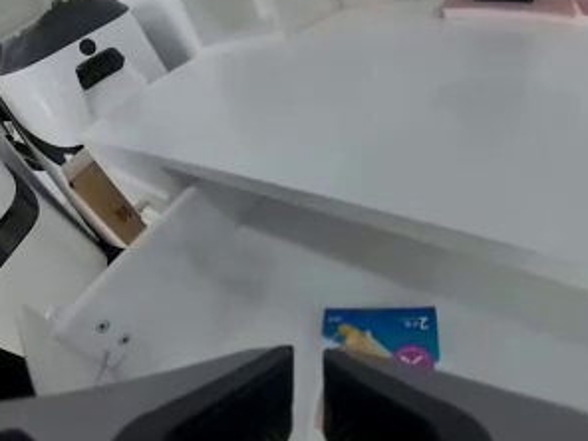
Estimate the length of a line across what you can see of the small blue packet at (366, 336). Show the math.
Actual size ≈ 8.8 cm
Edges: (322, 336), (438, 336)
Apparent size = 438 - 322 = 116 px
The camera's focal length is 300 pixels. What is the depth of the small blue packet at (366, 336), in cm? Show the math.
Distance from the camera = focal length * actual size / apparent size = 300 * 8.8 / 116 = 22.8 cm
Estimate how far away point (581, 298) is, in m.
0.185
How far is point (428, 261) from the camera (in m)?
0.255
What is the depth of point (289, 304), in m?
0.269
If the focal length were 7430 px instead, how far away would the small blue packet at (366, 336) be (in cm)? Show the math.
Distance from the camera = focal length * actual size / apparent size = 7430 * 8.8 / 116 = 563.7 cm
